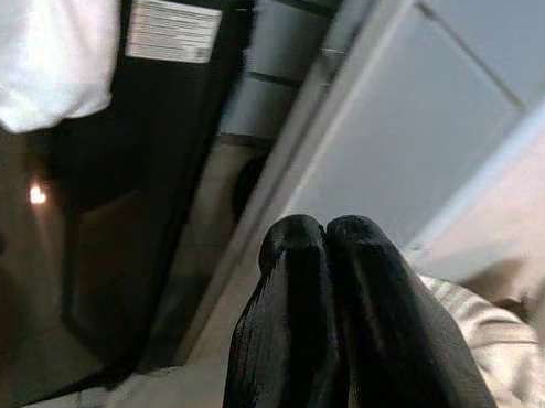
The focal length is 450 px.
From the look of it, the spot at 178,240 is 52 centimeters from the camera.
A straight line from the spot at 67,121 to the spot at 2,4 would be 12 centimeters long.
The spot at 52,54 sits 24 centimeters from the camera.
